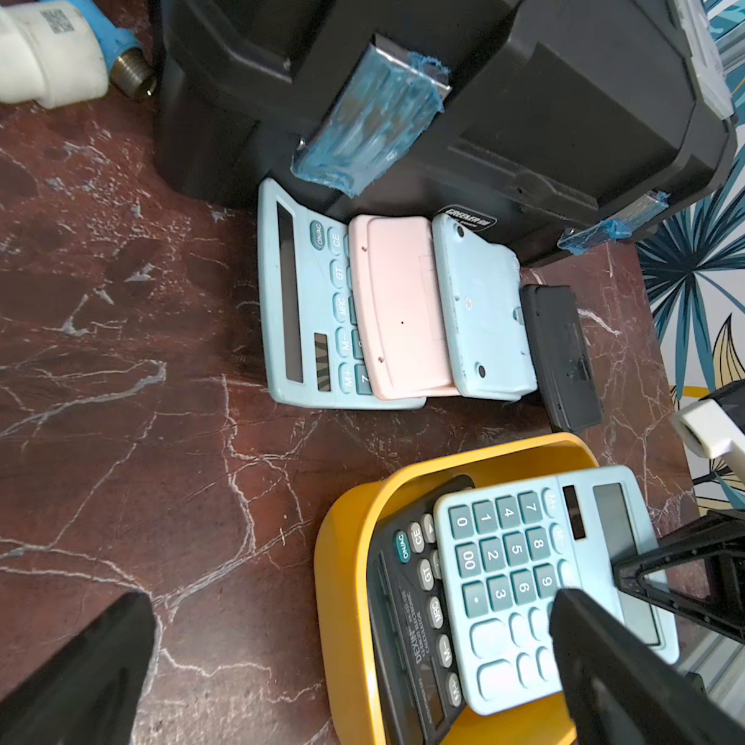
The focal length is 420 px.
**The pale blue calculator at (316, 370) is on the left or the right of the end effector?**
Left

**Along the gripper's forward direction, how far do the fingertips have left to the pale blue calculator at (316, 370)?**
15.7 cm

**Which ways, and how much each, should the gripper shift so its fingertips land on the pink calculator at (395, 285)?**
Right by 3.0 cm, up by 1.0 cm and forward by 21.1 cm

